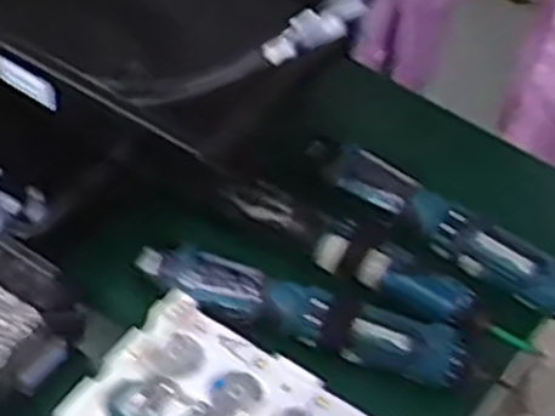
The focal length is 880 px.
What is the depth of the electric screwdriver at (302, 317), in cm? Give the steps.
Edges: (135, 263), (468, 365)
Real span across the view ≈ 27.4 cm
Apparent span = √((468 − 135)² + (365 − 263)²) = 348 px
Depth = focal length × real span / apparent span = 880 × 27.4 / 348 = 69.3 cm
